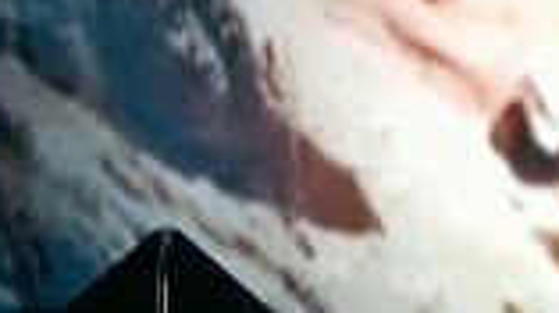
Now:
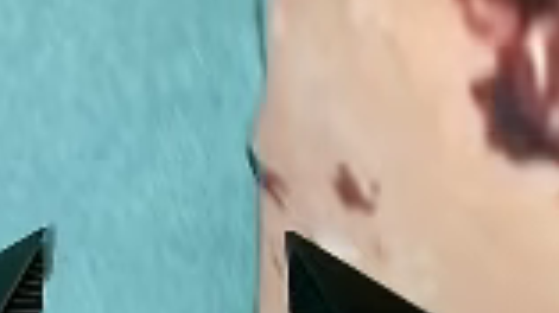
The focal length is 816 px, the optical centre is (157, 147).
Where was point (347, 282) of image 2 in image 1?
on the gripper
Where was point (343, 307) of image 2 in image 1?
on the gripper
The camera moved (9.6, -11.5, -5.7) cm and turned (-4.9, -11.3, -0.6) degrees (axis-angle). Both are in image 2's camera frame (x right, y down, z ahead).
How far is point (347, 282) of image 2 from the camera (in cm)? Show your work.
Same point in image 1: it moves with the camera, so can't triangulate
Depth ~ 17.4 cm
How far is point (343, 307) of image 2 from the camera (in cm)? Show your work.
Same point in image 1: it moves with the camera, so can't triangulate
Depth ~ 17.0 cm
